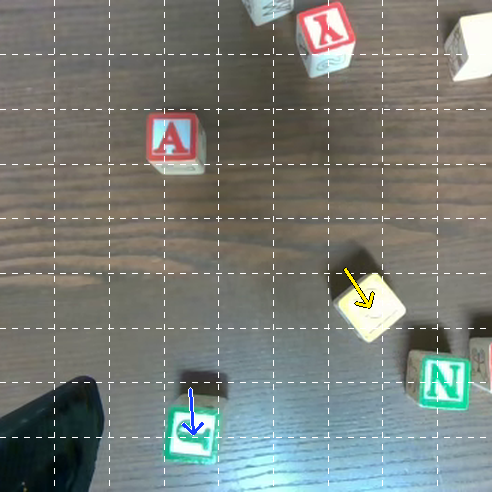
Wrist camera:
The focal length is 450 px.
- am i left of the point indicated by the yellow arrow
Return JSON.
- {"answer": true}
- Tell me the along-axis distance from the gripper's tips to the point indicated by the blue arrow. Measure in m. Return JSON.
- {"answer_m": 0.105}
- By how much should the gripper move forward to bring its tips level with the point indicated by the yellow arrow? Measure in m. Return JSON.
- {"answer_m": 0.148}
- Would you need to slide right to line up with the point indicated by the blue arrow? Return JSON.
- {"answer": false}
